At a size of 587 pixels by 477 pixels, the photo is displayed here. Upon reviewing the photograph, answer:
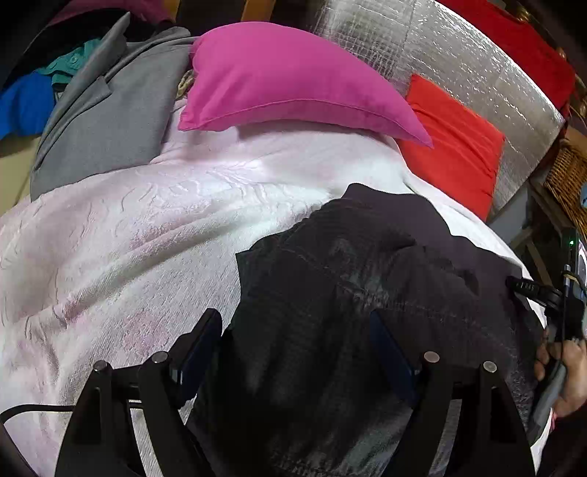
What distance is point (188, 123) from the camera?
0.191m

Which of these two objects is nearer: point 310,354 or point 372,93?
point 310,354

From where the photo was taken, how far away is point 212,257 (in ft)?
0.624

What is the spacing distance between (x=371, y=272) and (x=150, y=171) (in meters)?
0.306

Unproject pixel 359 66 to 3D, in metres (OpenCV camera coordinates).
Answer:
(0.099, -0.276, 0.240)

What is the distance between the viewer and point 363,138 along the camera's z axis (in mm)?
329

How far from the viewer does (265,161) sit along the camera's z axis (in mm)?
320

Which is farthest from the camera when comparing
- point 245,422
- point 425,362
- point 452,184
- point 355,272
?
point 452,184

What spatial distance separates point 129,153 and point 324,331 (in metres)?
0.346

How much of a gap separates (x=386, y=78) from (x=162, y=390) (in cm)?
85.4

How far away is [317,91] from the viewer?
21.4 centimetres

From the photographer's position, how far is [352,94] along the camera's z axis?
228 millimetres

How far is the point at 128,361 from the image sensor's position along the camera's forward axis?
115 millimetres

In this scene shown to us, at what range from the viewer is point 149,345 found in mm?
129

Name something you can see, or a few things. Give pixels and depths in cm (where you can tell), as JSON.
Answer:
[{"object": "pale pink bedspread", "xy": [128, 239], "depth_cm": 17.5}, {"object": "black jacket", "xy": [367, 293], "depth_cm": 13.7}, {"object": "silver foil panel", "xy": [458, 59]}, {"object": "red cushion", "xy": [451, 146], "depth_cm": 47.4}, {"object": "wicker basket", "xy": [568, 183]}, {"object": "magenta pillow", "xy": [286, 80], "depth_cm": 19.6}]

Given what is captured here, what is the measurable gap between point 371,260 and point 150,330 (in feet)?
0.556

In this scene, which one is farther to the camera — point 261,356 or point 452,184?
point 452,184

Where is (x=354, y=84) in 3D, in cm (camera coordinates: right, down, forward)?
(8.0, -21.5, 22.3)
